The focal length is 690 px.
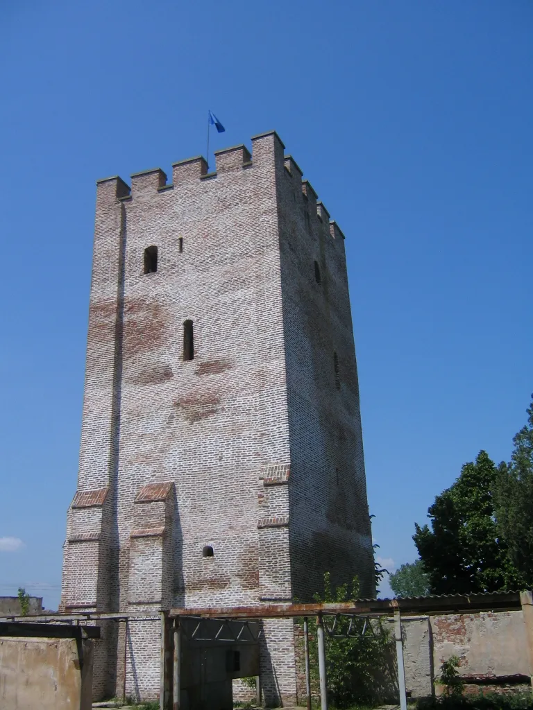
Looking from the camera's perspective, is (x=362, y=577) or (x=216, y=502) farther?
(x=362, y=577)

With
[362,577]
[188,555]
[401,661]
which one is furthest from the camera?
[362,577]

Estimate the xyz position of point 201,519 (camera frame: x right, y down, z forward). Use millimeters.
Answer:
(-1497, 3802, 15859)

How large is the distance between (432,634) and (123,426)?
886 cm

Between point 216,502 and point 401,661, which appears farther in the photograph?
point 216,502

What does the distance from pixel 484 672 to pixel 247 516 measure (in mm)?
5875

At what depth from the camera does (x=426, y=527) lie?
24.8 metres

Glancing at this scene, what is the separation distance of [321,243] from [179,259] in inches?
203

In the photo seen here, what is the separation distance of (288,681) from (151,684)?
3.04 m

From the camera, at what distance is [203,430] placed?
16656 millimetres

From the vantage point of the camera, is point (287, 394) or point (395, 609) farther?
point (287, 394)

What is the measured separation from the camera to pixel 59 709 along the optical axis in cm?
887

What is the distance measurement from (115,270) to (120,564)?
8081 mm

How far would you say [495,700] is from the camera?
40.5 feet

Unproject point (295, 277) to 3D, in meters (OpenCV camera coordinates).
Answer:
(0.78, -2.09, 18.53)

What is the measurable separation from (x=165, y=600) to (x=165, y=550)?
1053mm

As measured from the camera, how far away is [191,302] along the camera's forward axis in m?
18.2

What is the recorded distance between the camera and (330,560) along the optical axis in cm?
1689

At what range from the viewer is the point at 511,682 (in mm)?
14164

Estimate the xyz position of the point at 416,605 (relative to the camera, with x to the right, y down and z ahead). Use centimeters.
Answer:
(261, 435, 1193)

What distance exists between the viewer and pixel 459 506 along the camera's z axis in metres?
24.5

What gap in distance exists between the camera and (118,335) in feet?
61.4

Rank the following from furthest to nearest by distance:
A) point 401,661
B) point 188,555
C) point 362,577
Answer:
1. point 362,577
2. point 188,555
3. point 401,661
